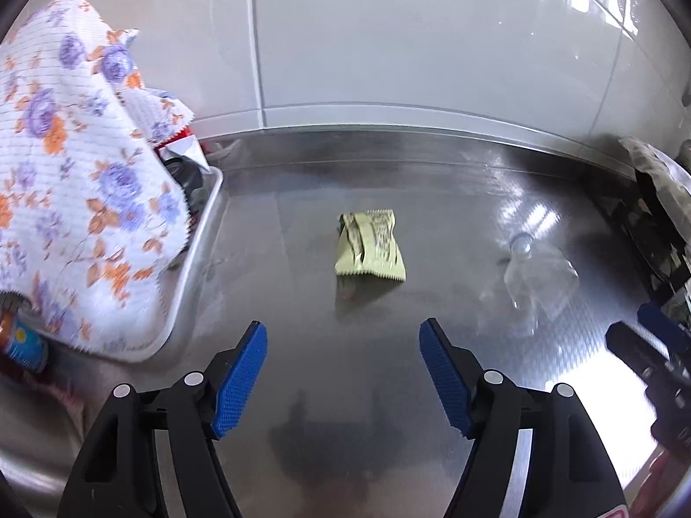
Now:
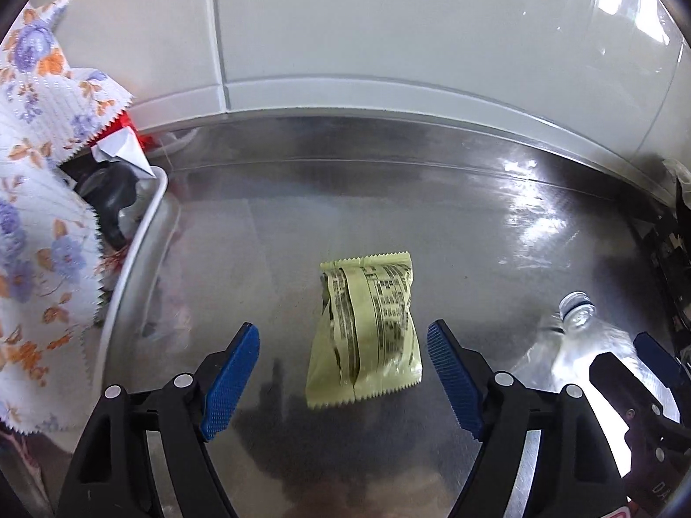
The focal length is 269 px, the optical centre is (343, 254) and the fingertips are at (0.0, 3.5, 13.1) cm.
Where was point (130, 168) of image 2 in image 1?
[195, 164]
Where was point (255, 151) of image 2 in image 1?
[283, 156]
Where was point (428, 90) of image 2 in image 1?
[405, 108]
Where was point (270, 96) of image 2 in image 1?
[295, 117]
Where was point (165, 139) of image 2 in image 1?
[214, 147]
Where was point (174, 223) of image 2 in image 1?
[225, 209]
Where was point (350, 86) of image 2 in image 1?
[350, 109]
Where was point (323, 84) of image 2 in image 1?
[331, 108]
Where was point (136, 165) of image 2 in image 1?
[198, 163]
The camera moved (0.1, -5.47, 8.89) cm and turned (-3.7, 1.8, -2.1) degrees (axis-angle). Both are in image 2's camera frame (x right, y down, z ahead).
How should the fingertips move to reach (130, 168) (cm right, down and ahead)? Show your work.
Same point in image 1: (195, 164)
Lens distortion: too large to triangulate
Depth by eye: about 16.3 cm
Right of the camera: about -17.7 cm
Down from the camera: about -7.2 cm
Offset = (right, down, depth) - fingertips = (-17.7, -7.2, 16.3) - (0.0, 3.5, 13.1) = (-17.7, -10.7, 3.2) cm
Would closing now pinch that exact spot? no
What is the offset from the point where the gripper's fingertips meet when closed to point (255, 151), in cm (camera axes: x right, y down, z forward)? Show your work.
Same point in image 1: (283, 156)
Lens distortion: too large to triangulate
Depth by eye: about 23.2 cm
Right of the camera: about -8.4 cm
Down from the camera: about -9.8 cm
Offset = (right, down, depth) - fingertips = (-8.4, -9.8, 23.2) - (0.0, 3.5, 13.1) = (-8.4, -13.3, 10.1) cm
Would closing now pinch that exact spot? no
